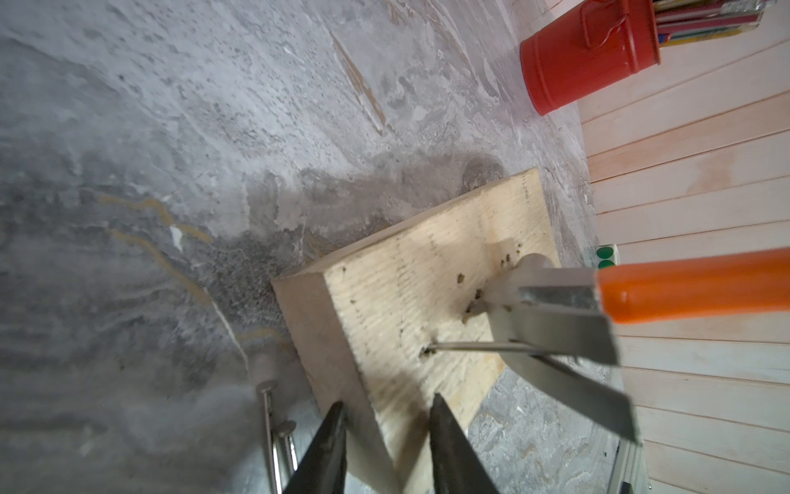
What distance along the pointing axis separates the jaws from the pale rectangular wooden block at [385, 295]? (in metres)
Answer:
0.011 m.
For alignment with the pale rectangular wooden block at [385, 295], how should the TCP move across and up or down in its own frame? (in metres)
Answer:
Left 0.001 m, up 0.036 m.
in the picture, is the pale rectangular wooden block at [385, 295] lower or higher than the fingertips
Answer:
Higher.
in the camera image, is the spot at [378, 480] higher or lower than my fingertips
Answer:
Lower.
